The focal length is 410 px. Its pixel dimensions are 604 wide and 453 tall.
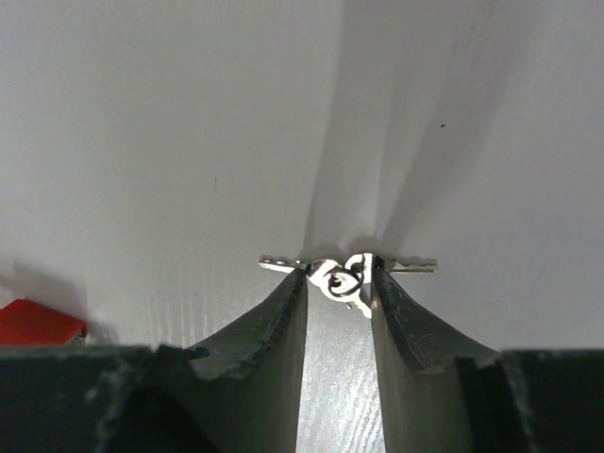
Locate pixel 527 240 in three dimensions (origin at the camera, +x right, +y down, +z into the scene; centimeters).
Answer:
(7.8, 0.5, 13.4)

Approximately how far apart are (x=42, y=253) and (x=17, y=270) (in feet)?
0.06

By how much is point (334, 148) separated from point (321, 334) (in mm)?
80

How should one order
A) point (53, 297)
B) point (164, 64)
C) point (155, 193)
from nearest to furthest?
1. point (164, 64)
2. point (155, 193)
3. point (53, 297)

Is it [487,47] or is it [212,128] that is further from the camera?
[212,128]

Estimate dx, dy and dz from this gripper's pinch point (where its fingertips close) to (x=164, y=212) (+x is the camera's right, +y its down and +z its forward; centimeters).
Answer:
(-6.3, -2.3, 0.6)

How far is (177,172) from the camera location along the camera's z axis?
0.15m

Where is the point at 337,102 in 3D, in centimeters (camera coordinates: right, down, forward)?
(1.1, -3.8, 12.5)

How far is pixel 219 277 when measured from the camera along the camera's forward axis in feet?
0.54

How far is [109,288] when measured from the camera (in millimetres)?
178

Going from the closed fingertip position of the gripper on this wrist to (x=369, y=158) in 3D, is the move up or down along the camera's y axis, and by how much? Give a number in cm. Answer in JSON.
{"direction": "up", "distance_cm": 4.0}

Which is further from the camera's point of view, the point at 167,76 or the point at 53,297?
the point at 53,297

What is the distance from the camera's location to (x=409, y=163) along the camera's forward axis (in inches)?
5.09

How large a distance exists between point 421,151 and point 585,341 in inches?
4.08

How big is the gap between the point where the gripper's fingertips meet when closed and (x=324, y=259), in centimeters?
0.8

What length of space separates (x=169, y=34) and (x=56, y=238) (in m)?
0.10

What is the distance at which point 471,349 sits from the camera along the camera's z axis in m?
0.07

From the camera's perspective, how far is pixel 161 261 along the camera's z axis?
0.17m

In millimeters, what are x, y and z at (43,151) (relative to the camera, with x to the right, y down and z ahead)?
(-91, -27, 152)

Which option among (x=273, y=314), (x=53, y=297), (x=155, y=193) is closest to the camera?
(x=273, y=314)

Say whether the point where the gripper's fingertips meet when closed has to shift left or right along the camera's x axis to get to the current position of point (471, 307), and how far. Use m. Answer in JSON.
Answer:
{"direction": "right", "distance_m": 0.052}

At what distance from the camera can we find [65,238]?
0.554 feet

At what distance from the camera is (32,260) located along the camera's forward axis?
0.18m

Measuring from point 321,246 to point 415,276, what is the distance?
0.121ft

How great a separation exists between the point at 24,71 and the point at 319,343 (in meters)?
0.14

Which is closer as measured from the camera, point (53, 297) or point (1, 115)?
point (1, 115)

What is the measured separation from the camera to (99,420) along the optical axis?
0.03 meters
